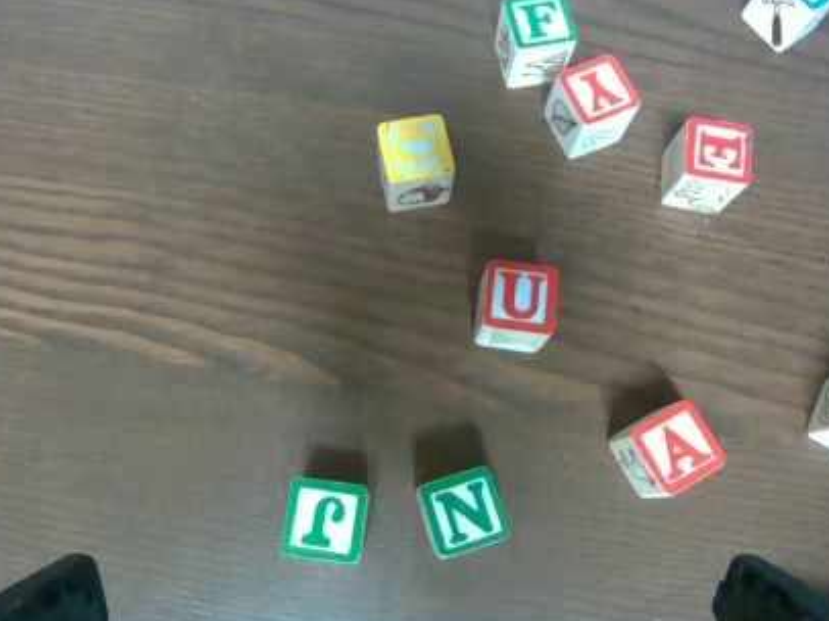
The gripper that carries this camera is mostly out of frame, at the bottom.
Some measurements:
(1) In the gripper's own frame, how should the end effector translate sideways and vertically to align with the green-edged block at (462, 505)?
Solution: 2.3cm right, 9.1cm down
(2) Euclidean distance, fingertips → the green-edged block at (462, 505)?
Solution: 16.5cm
